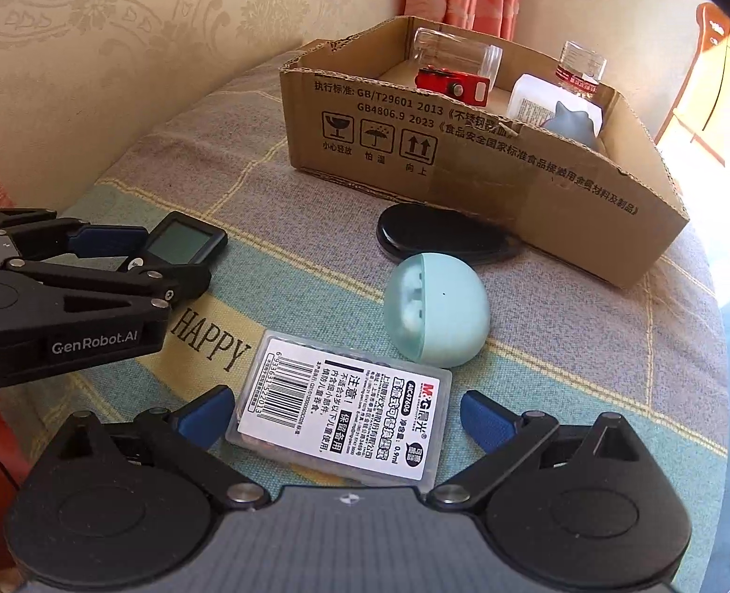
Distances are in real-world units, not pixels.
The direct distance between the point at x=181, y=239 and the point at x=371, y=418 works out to 0.15 m.
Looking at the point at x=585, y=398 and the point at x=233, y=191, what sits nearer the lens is the point at x=585, y=398.
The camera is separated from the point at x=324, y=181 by 0.22 m.
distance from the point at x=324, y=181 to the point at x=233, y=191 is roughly 0.06 m
